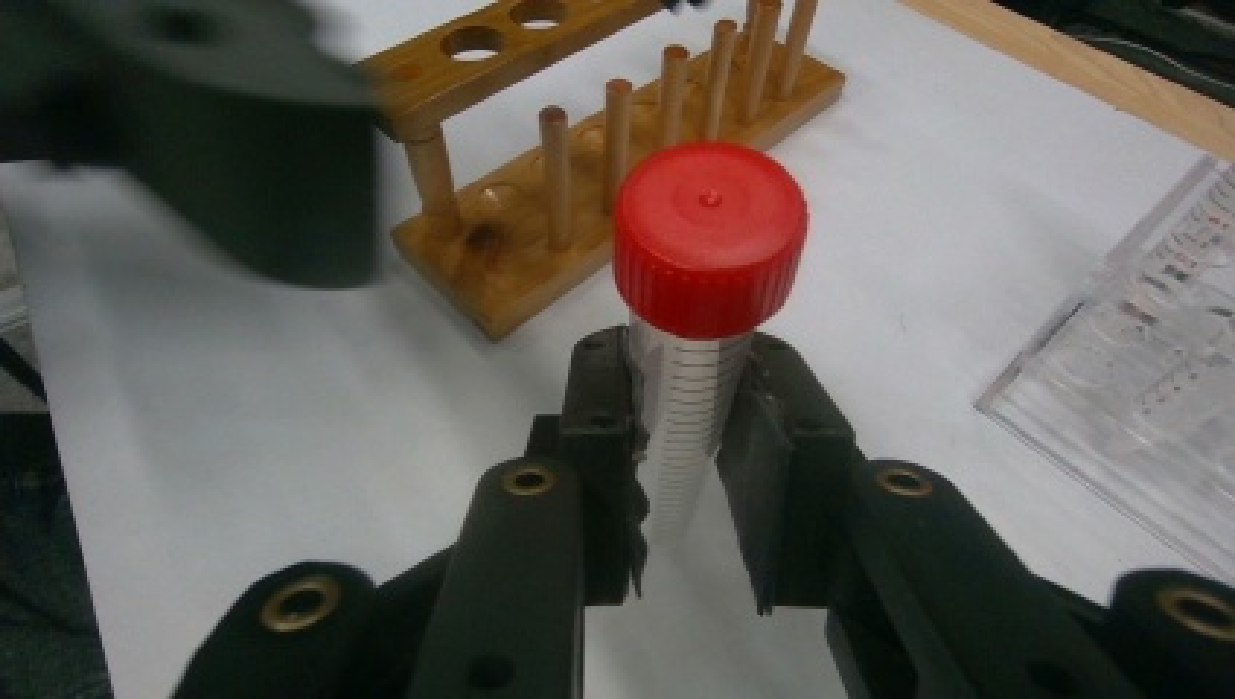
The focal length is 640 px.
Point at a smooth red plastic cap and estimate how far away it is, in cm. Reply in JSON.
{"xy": [709, 211], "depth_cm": 5.4}
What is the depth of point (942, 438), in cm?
22.3
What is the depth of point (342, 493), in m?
0.207
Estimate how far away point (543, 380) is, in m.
0.236
